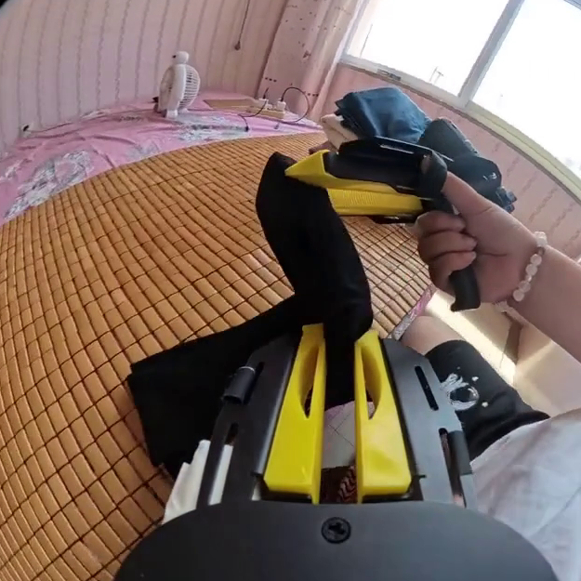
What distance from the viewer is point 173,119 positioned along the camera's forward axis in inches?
40.60

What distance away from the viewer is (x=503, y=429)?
0.641 ft

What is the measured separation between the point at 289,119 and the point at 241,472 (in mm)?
1575

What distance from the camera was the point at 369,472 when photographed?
5.5 cm

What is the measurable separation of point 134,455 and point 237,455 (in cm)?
28.7

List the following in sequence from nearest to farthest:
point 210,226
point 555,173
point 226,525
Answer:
point 226,525
point 210,226
point 555,173

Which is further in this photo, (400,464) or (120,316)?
(120,316)

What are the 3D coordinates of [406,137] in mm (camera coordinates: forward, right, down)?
(644, 311, -458)

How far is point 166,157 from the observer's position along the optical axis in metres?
0.758

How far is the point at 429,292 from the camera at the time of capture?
1.816ft

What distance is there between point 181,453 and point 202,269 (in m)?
0.305

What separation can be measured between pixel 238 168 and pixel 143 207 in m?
0.315

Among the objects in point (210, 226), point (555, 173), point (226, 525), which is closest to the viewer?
point (226, 525)

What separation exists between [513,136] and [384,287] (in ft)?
5.855

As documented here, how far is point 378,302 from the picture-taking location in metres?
0.476

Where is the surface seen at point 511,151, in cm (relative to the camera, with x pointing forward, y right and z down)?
(114.5, 132.5, -95.5)

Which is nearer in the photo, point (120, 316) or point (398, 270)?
point (120, 316)

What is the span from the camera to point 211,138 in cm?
91.4

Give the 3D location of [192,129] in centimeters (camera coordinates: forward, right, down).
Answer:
(97.0, -43.0, -66.7)

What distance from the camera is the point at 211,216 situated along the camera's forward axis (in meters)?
0.579

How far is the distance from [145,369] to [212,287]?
175 mm

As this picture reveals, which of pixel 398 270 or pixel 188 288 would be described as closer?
pixel 188 288

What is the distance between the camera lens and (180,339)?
0.366 metres
